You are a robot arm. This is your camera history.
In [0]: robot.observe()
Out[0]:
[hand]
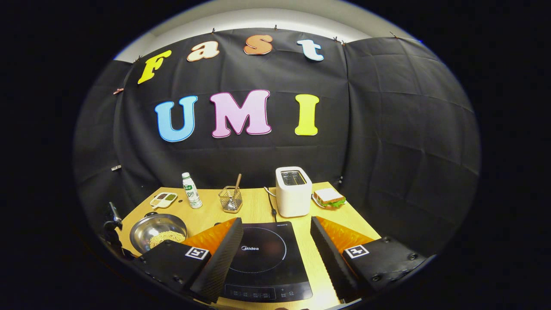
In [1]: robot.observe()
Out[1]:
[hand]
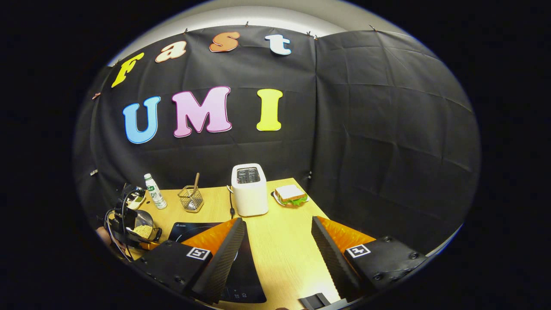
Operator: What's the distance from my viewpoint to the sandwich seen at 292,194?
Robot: It's roughly 57.8 centimeters from the lens.
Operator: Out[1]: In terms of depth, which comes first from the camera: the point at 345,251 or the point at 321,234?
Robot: The point at 345,251 is in front.
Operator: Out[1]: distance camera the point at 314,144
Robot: Its depth is about 112.6 centimeters.
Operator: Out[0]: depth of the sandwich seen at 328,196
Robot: Looks like 58.5 centimeters.
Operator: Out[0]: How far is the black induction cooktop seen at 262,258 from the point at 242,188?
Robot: Estimated: 70.6 centimeters.
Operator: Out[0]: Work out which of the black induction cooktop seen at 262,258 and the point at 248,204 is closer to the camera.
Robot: The black induction cooktop seen at 262,258 is the nearer one.
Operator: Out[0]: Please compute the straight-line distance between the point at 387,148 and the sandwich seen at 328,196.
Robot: Around 61.9 centimeters, point to point.
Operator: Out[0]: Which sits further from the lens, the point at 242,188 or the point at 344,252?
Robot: The point at 242,188 is further away.
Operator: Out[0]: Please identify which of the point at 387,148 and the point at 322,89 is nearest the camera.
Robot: I'd say the point at 387,148.
